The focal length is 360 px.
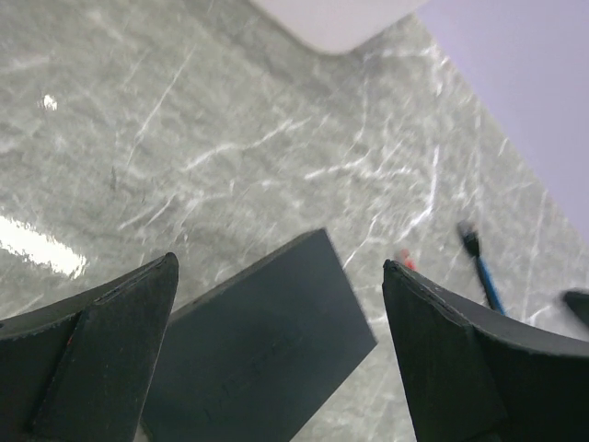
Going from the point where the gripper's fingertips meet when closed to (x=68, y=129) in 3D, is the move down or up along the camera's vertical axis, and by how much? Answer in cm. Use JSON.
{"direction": "up", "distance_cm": 7.0}

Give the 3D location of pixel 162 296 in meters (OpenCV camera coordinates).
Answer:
(-0.049, 0.027, 0.133)

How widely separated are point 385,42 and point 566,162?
1.339 feet

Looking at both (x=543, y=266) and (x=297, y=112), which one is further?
(x=543, y=266)

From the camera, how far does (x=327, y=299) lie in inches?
9.92

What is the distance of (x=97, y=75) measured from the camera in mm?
214

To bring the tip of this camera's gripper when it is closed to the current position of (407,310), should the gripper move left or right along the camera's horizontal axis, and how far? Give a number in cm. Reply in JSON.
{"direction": "right", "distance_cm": 4.3}

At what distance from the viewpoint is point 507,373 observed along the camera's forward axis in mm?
63

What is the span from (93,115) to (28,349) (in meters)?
0.179

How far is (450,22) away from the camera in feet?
1.568

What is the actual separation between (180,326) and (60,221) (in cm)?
8.4

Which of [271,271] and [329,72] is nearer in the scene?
[271,271]

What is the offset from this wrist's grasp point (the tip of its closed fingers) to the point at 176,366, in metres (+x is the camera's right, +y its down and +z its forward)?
(-0.054, 0.055, 0.034)

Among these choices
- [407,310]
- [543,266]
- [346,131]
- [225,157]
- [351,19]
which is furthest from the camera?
[543,266]

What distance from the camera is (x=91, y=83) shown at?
0.211m

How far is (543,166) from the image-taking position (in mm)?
618

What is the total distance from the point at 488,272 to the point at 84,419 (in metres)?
0.477

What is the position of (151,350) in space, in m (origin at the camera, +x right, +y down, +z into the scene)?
(-0.049, 0.044, 0.124)

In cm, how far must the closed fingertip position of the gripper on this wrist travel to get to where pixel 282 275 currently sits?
8.6

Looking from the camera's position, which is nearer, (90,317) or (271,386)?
(90,317)

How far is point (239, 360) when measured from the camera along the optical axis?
8.05 inches

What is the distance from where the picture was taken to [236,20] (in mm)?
288

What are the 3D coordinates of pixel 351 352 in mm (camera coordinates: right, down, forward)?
(41, 92, 256)

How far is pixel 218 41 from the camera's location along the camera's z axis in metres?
0.273

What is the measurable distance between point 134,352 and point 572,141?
0.685m

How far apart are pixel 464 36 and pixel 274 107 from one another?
353 millimetres

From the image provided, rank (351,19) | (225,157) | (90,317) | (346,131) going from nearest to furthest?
1. (90,317)
2. (225,157)
3. (351,19)
4. (346,131)
